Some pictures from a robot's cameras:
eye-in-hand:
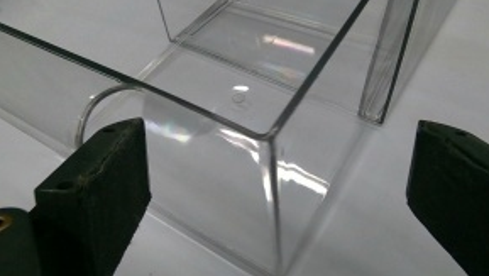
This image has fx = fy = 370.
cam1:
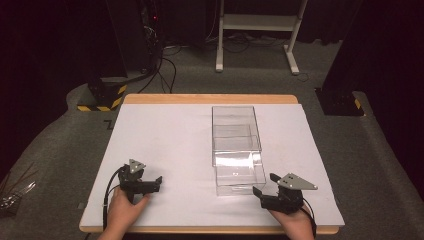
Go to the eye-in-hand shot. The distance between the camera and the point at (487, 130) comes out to 18.9 cm.
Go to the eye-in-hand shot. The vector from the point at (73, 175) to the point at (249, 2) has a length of 24.4 cm.
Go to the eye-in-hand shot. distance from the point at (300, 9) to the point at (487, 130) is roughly 15.0 cm
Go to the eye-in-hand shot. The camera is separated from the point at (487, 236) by 7.2 cm.
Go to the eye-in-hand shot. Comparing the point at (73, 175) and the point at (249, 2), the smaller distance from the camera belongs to the point at (73, 175).
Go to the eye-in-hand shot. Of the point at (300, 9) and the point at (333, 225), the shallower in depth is the point at (333, 225).
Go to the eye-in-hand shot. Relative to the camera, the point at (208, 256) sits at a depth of 16.0 cm.
